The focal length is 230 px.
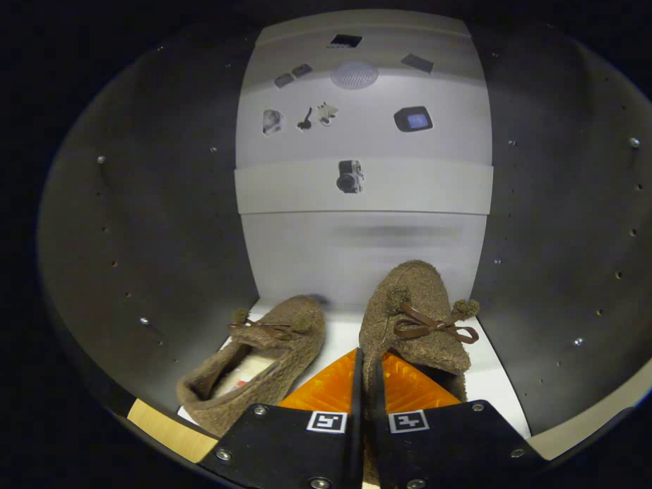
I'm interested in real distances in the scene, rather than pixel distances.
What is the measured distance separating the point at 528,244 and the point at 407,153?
0.581 feet

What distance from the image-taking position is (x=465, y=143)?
21.9cm

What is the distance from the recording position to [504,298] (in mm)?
184

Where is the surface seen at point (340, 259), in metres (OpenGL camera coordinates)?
(0.019, -0.023, -0.304)

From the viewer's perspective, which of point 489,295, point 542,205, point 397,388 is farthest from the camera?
point 489,295

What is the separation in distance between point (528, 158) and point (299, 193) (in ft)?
0.86

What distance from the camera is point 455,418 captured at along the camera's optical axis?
0.156 feet

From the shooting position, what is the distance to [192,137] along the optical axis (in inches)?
7.91

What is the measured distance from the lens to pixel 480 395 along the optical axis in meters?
0.13

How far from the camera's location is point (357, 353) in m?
0.13

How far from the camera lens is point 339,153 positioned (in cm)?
26.1

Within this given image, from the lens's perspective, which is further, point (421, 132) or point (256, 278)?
point (256, 278)

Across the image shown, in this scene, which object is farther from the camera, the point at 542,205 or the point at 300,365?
the point at 300,365

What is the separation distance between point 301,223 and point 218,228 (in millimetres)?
109

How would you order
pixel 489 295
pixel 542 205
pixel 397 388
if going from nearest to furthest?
pixel 397 388 → pixel 542 205 → pixel 489 295

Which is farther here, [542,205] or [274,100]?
[274,100]

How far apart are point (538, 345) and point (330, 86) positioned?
0.39 metres

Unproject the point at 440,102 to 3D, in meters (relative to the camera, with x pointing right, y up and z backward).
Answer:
(0.130, 0.209, -0.210)

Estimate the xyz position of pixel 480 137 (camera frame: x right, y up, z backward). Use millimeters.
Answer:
(182, 158, -210)

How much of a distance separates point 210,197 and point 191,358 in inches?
8.35

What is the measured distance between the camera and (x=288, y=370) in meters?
0.16

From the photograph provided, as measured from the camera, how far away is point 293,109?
254 millimetres

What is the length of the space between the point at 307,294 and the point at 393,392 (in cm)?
26.4
